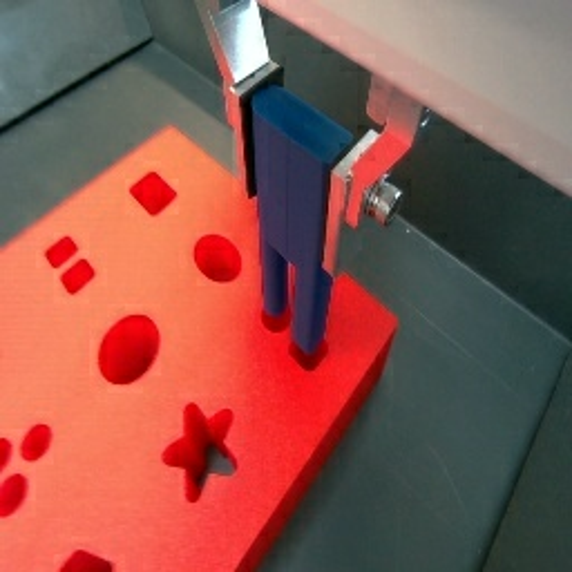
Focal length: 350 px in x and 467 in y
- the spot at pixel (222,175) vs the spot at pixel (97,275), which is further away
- It would be the spot at pixel (222,175).
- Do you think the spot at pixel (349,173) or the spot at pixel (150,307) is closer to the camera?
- I'd say the spot at pixel (349,173).
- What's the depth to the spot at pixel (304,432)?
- Around 17.7 centimetres.
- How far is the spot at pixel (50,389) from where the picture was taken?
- The camera is 19.3 centimetres from the spot at pixel (50,389).
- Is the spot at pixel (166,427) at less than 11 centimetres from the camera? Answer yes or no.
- No.
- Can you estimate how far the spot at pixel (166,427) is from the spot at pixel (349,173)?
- Around 13.5 centimetres, point to point.
